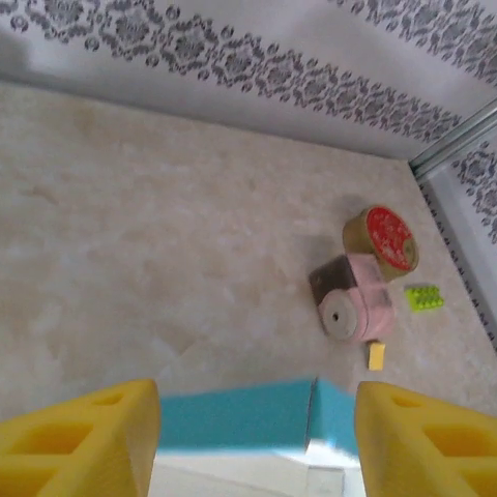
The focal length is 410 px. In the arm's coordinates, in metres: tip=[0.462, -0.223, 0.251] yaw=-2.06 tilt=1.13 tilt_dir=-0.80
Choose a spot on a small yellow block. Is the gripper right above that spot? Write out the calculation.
Small yellow block: at (377, 347)
Where the gripper would land: (53, 472)
Gap right in the picture ≈ 0.301 m
Gap up in the picture ≈ 0.140 m
Picture right, in the arm's axes = (cos(yaw), sin(yaw)) = (cos(-2.06), sin(-2.06)) = (-0.470, -0.883)
Picture up, in the arm's axes = (-sin(yaw), cos(yaw)) = (0.883, -0.470)
Move = gap right × picture right + gap up × picture up = 0.301 × (-0.470, -0.883) + 0.140 × (0.883, -0.470) = (-0.018, -0.332) m
Goal = tip + move = (0.462, -0.223) + (-0.018, -0.332) = (0.444, -0.555) m
Distance to move = √((-0.018)² + (-0.332)²) = 0.332 m
Lined up (within 0.02 m)? 0.332 ≥ 0.02, so no
